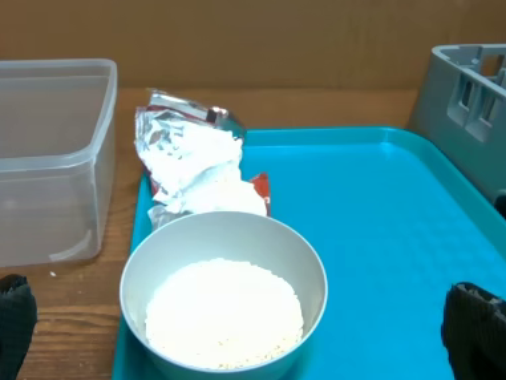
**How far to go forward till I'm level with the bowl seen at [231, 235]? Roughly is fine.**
174 mm

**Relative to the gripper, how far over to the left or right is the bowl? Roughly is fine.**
Left: 6 mm

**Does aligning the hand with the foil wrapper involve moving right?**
No

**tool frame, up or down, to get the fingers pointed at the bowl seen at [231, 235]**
Down

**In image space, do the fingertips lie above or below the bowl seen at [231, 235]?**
Below

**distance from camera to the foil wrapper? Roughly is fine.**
389 mm

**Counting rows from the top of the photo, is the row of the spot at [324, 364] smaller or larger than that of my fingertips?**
Larger

